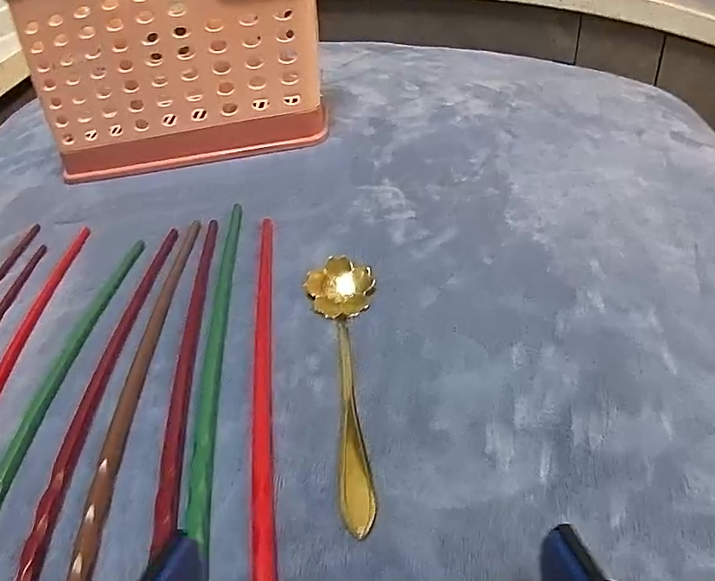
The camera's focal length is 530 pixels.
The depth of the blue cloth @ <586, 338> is 20.6 cm.
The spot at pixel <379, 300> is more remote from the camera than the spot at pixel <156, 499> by 6.6 cm.
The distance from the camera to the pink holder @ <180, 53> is 28.1 cm.
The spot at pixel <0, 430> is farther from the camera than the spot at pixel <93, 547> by 3.9 cm.
